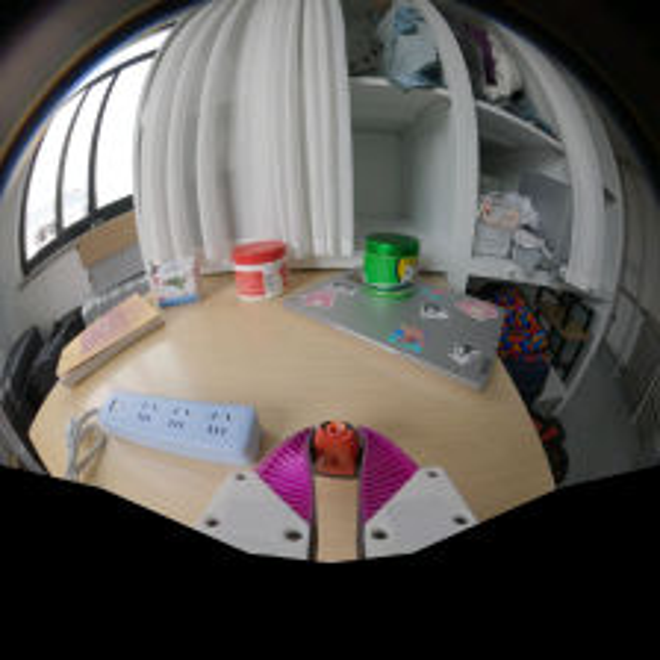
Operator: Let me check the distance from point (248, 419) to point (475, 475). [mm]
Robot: approximately 197 mm
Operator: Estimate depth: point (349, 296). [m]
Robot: approximately 0.409 m
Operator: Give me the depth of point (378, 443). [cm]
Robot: approximately 12.3 cm
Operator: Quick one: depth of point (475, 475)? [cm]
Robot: approximately 16.4 cm
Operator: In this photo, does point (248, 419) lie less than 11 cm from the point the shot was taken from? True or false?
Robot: false
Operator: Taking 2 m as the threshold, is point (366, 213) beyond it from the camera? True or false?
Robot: false
